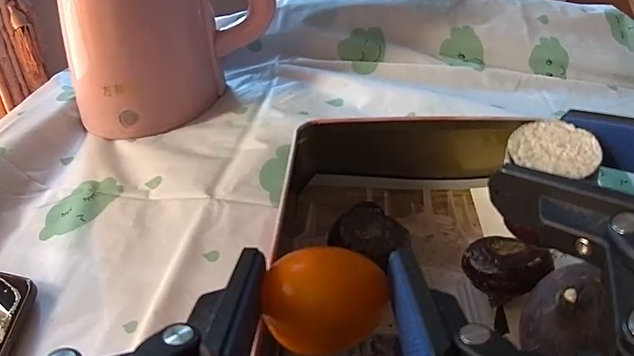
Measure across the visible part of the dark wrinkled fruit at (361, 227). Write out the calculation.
True size ~ 3.3 cm
Opposite edges: (338, 217), (404, 247)
Size in the image = sqrt((404 - 338)**2 + (247 - 217)**2) = 72 px
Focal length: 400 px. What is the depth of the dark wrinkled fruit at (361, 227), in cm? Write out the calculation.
Depth = focal length * true size / size in the image = 400 * 3.3 / 72 = 18.3 cm
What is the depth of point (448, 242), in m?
0.192
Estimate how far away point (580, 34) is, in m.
0.339
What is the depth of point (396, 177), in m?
0.231
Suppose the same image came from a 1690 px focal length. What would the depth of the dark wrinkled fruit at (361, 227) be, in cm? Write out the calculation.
Depth = focal length * true size / size in the image = 1690 * 3.3 / 72 = 77.5 cm
